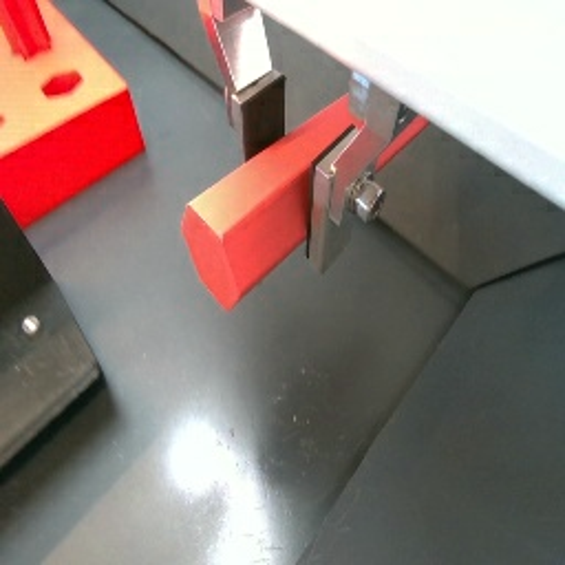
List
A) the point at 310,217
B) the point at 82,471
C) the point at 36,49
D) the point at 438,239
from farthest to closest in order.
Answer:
the point at 36,49 → the point at 438,239 → the point at 82,471 → the point at 310,217

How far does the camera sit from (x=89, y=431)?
8.05 inches

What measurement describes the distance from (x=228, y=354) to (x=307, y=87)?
190 millimetres

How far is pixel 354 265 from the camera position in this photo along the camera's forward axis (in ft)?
0.84

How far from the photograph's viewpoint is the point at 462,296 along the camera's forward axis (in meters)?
0.24

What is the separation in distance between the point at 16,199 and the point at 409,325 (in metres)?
0.31

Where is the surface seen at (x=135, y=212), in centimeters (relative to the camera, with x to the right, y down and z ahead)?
(-11.9, -4.4, 29.0)

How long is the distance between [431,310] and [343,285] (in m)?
0.06

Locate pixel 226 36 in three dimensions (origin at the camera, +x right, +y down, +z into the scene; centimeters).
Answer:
(-1.8, -6.7, 12.4)

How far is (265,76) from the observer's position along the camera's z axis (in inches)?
5.36

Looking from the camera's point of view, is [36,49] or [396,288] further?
[36,49]

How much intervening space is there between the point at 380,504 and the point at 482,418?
0.06m

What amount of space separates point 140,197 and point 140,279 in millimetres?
70

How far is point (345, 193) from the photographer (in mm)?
111

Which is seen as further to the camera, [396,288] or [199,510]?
[396,288]

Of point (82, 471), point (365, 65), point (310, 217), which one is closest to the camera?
point (365, 65)

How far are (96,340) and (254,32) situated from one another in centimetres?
18.5

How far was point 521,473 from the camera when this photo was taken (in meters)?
0.13

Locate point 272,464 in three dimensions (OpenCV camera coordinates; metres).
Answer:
(-0.002, 0.077, 0.193)

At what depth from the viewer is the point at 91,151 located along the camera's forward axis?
295 millimetres

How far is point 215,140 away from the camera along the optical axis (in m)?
0.33

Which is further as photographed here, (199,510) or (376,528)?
(199,510)

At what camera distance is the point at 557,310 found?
18.0 cm
